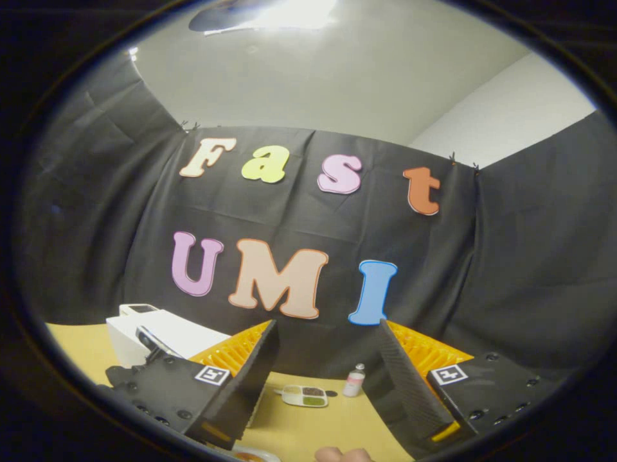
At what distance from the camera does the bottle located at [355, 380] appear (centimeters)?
54.2cm
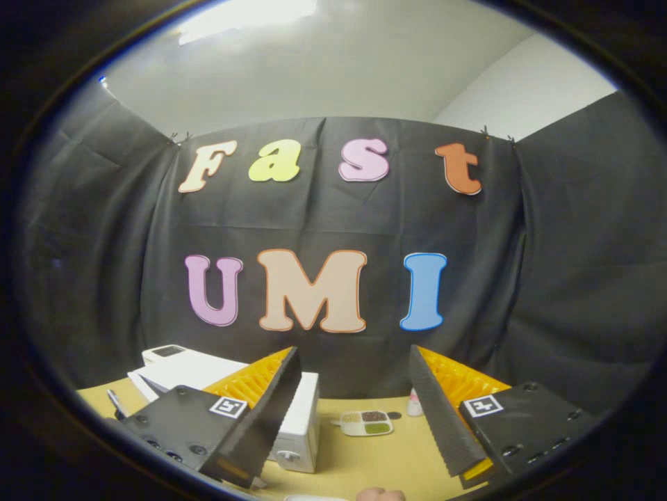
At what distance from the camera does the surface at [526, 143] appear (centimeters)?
60.6cm
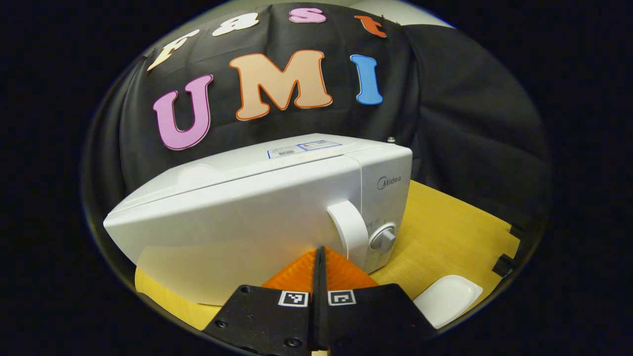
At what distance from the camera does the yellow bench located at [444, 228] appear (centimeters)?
26.0cm
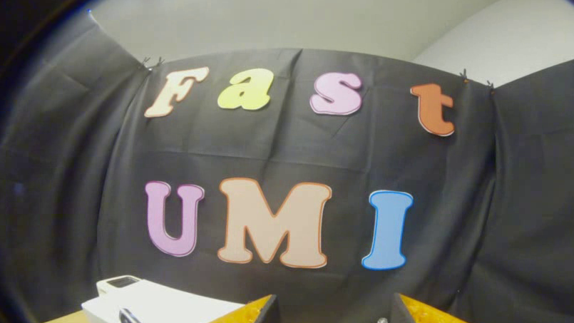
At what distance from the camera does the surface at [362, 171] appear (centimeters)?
72.9cm
